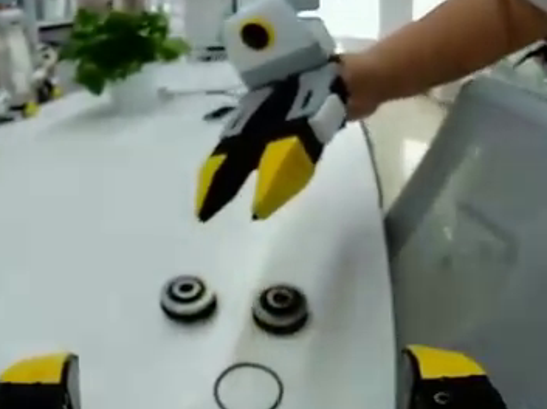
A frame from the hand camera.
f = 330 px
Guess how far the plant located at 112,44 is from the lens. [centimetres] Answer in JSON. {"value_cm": 72.5}
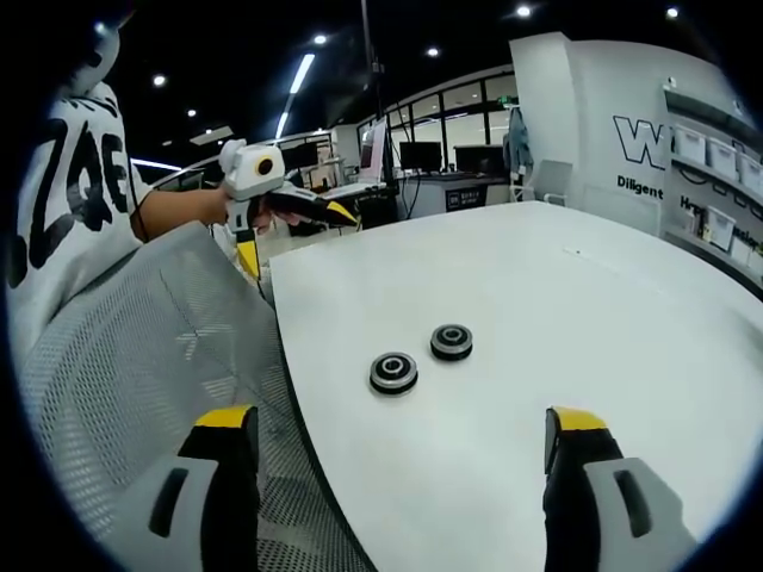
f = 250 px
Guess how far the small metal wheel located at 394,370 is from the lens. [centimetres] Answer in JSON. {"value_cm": 22.0}
